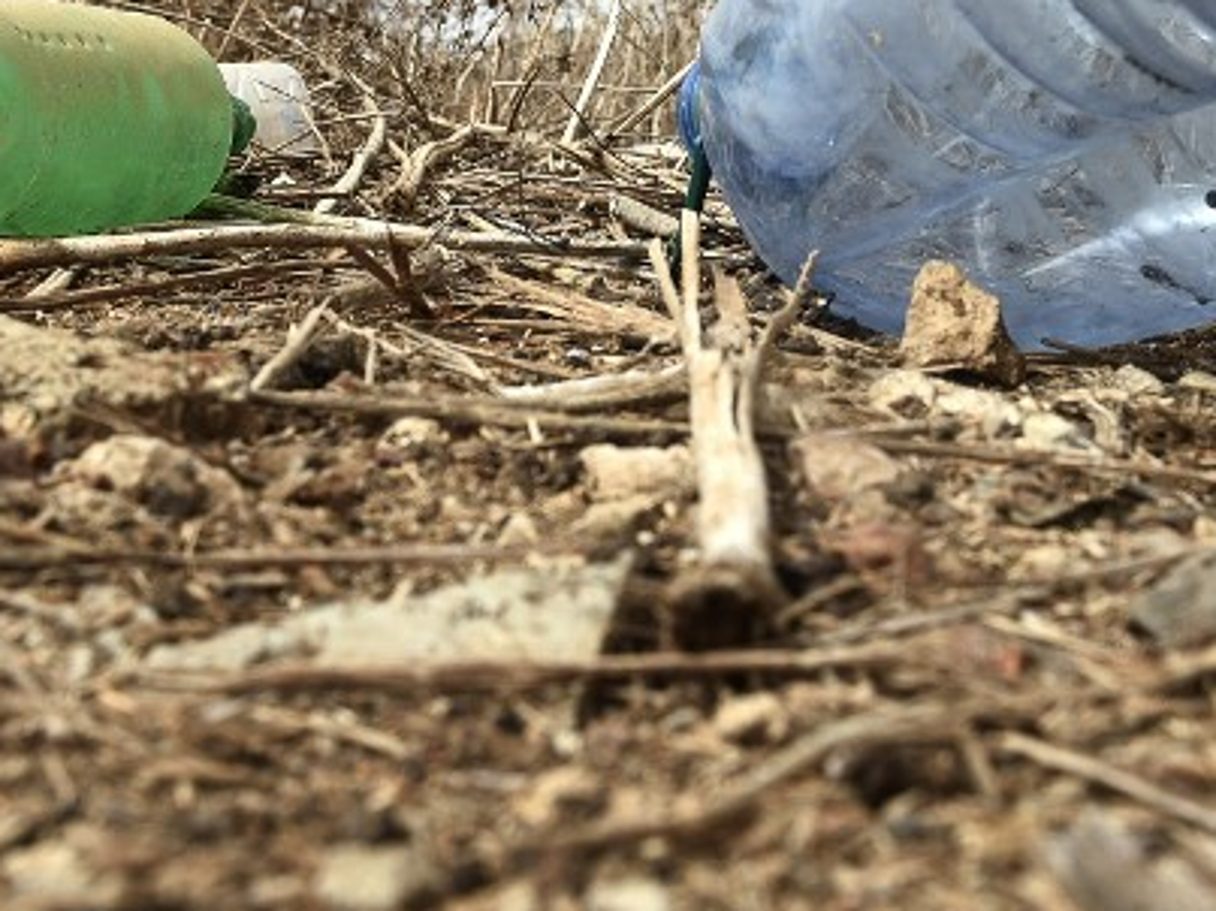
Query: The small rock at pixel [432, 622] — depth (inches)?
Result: Approx. 13.1 inches
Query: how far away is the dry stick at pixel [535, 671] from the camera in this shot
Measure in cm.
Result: Approx. 31.6 centimetres
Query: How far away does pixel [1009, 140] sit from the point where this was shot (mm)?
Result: Approx. 540 millimetres
